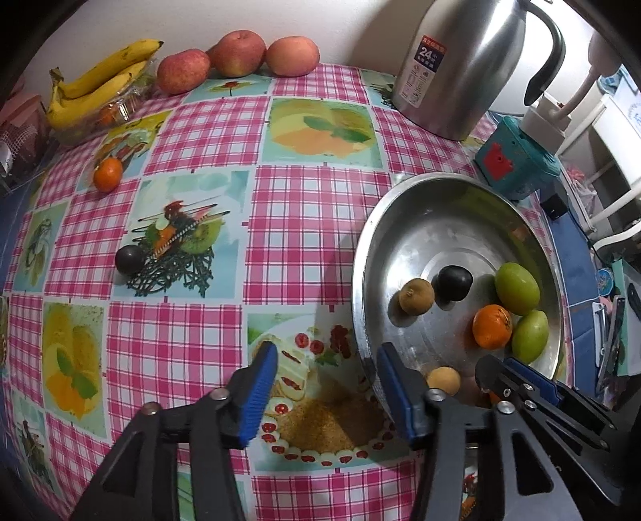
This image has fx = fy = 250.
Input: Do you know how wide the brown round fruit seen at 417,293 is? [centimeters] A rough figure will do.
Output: 3 cm
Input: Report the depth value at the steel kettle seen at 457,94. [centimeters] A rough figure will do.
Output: 19 cm
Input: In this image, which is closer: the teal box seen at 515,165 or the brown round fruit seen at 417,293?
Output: the brown round fruit
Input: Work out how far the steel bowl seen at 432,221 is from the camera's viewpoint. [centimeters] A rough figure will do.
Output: 20 cm
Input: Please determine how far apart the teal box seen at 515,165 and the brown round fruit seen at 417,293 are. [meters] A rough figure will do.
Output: 0.20 m
